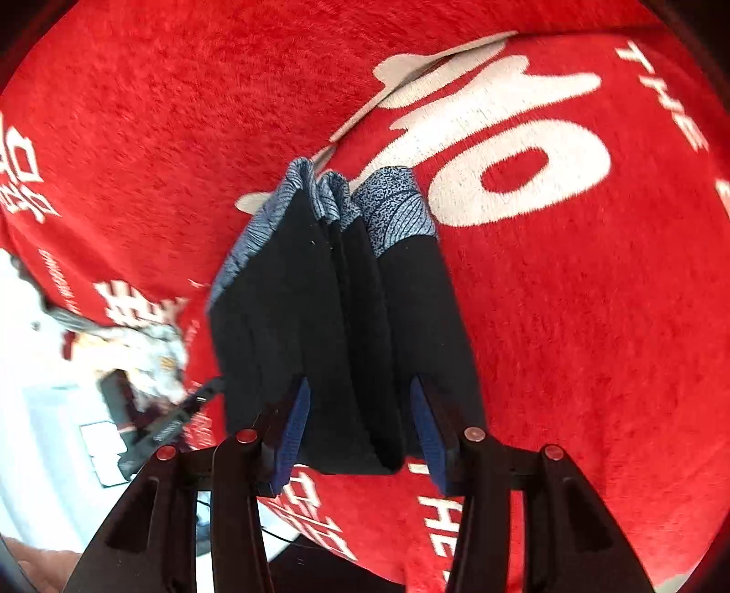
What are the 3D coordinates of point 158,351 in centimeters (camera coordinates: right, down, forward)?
(-61.3, 12.7, 68.7)

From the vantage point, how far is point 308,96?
0.624ft

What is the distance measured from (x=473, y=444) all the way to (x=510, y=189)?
0.512 feet

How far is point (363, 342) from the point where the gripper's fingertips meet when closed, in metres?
0.02

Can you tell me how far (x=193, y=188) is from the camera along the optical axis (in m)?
0.26

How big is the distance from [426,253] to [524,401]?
0.11m

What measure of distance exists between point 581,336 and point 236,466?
172 millimetres

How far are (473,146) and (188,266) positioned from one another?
0.46m

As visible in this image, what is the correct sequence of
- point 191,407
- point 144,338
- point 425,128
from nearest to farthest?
point 425,128, point 191,407, point 144,338

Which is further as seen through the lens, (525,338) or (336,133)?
(336,133)

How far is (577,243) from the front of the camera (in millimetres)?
122

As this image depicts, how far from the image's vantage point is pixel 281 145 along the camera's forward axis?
24.4 cm

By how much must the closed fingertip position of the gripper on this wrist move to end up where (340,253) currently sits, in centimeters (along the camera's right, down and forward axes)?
(-1.0, -6.5, 0.9)

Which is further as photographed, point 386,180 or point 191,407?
point 191,407

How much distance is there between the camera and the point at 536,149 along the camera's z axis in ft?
0.44

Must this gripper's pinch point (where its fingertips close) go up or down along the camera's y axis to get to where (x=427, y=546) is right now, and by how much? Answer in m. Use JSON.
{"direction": "down", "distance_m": 0.181}

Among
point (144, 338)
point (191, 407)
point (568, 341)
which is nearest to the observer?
point (568, 341)

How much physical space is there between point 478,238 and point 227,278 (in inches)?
8.27

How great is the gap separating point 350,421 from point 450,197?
6.29 inches

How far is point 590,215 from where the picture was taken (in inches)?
4.50

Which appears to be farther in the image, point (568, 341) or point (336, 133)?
point (336, 133)

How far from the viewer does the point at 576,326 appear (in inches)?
4.85

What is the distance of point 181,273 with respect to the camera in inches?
17.38

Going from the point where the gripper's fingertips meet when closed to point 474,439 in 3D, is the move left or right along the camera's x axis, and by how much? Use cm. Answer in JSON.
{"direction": "right", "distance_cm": 3.3}

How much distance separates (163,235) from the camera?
32.3 cm

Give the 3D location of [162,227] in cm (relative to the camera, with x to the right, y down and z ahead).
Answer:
(-27.4, -11.5, 30.7)

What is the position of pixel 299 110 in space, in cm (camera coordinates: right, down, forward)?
(-5.4, -18.3, 20.5)
